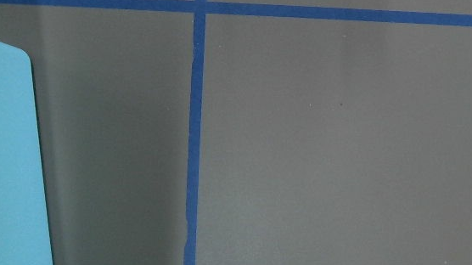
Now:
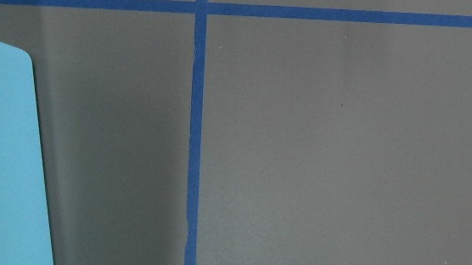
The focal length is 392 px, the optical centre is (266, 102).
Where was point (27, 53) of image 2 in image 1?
[26, 53]
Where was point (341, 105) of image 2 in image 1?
[341, 105]
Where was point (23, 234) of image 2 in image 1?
[21, 234]
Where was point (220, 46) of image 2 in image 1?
[219, 45]
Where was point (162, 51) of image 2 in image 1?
[161, 50]
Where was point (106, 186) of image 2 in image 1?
[105, 186]
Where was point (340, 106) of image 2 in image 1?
[340, 105]
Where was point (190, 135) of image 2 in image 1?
[189, 134]
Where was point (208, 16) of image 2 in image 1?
[207, 15]
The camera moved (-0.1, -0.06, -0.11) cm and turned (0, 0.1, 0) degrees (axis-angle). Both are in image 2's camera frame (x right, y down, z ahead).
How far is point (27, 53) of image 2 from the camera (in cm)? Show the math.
In image 1: (26, 53)
Lens distortion: small
Corrected for the turn = (26, 53) rotated by (0, -0.1, 0) degrees = (25, 53)
Disparity in x = 25 - 27 = -2 px, too small to triangulate
Estimated depth ~ 32.5 cm
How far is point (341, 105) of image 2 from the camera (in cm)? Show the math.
In image 1: (341, 105)
Lens distortion: small
Corrected for the turn = (341, 105) rotated by (0, -0.1, 0) degrees = (340, 105)
Disparity in x = 340 - 341 = -1 px, too small to triangulate
Estimated depth ~ 34.7 cm
